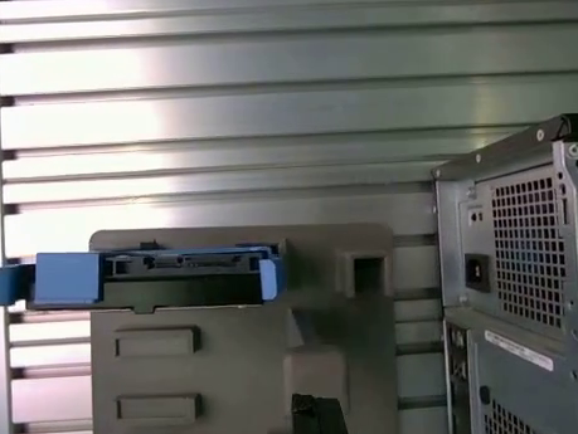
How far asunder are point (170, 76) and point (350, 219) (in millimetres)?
170

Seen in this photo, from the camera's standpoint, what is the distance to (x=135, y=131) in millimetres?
366

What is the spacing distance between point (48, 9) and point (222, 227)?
208 mm

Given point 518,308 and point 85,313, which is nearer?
point 518,308

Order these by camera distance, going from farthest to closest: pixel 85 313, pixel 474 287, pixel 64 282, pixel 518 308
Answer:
pixel 85 313, pixel 474 287, pixel 518 308, pixel 64 282

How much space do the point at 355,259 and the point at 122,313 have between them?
0.17 meters

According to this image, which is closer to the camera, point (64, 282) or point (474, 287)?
point (64, 282)

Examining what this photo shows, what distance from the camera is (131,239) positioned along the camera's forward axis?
0.36 metres

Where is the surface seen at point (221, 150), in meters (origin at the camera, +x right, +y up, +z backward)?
(-0.050, 0.049, -0.367)

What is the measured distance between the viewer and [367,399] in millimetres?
357

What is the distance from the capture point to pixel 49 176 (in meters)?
0.36

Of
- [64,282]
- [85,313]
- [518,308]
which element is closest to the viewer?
[64,282]

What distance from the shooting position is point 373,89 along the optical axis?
37.3cm

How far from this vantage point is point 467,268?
0.34 meters

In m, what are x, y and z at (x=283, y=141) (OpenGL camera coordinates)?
(-0.004, 0.056, -0.369)

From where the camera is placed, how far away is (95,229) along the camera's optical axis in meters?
0.36

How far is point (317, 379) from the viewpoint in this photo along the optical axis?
219 millimetres

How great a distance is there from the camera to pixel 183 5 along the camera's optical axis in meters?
0.37

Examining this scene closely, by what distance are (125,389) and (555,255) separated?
0.940 feet

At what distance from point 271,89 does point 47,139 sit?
0.17 m

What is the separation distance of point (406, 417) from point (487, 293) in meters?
0.12

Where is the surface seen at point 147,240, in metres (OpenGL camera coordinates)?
(-0.101, -0.017, -0.357)

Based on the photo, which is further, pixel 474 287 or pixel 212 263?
pixel 474 287
